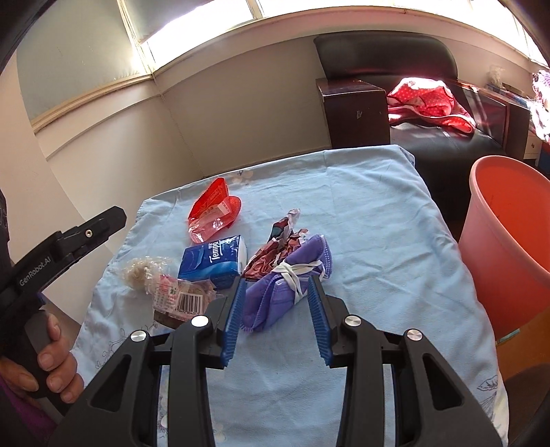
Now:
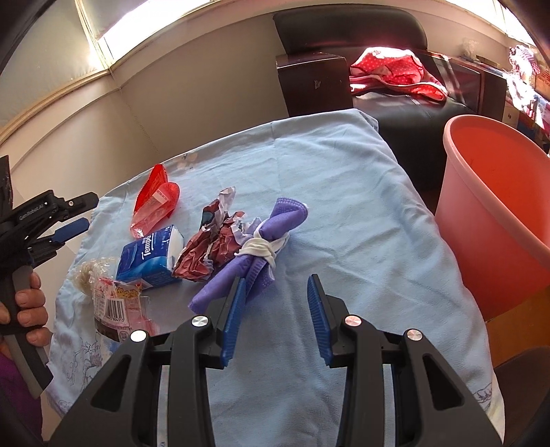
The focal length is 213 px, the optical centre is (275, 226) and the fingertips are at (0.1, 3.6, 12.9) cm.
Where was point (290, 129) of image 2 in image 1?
[341, 159]
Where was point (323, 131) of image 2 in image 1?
[369, 164]
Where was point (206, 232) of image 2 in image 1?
[276, 243]
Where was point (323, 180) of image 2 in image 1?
[371, 209]
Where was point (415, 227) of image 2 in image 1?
[443, 252]
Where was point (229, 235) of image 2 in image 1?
[296, 246]
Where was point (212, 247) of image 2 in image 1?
[281, 255]
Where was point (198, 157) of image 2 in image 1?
[254, 175]
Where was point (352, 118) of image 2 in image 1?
[394, 154]
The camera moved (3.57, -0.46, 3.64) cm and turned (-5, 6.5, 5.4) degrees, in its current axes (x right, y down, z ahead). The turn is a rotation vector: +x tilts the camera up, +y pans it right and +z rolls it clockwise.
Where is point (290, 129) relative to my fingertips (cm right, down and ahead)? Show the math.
In image 1: (341, 159)
Lens distortion: too large to triangulate
Depth by eye ≈ 28.0 cm
Right of the camera ≈ 2.1 cm
Down from the camera ≈ -13.9 cm
Offset = (right, down, depth) − fingertips = (2.1, -13.9, 28.0) − (0.1, 3.6, 12.9) = (2.0, -17.5, 15.1) cm
If I closed now, would that point be between the fingertips? no
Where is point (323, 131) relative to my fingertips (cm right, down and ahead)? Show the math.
In image 1: (369, 164)
Lens distortion: too large to triangulate
Depth by eye ≈ 26.0 cm
Right of the camera ≈ 6.5 cm
Down from the camera ≈ -12.9 cm
Offset = (right, down, depth) − fingertips = (6.5, -12.9, 26.0) − (0.1, 3.6, 12.9) = (6.4, -16.5, 13.1) cm
If I closed now, would that point be between the fingertips? no
